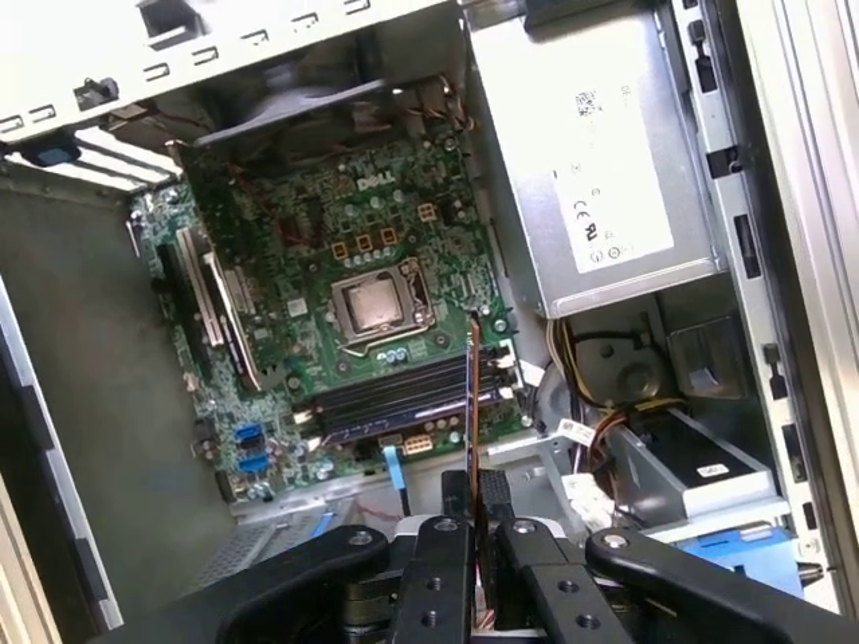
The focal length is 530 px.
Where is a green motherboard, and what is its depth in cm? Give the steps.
Pixel: (346, 260)
Opposite edges: (171, 336), (490, 255)
Apparent size = √((490 - 171)² + (336 - 255)²) = 329 px
Real size ≈ 24.3 cm
Depth = focal length × real size / apparent size = 530 × 24.3 / 329 = 39.1 cm
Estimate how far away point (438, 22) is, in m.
0.233
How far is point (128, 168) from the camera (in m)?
0.338
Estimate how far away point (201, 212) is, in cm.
31.2
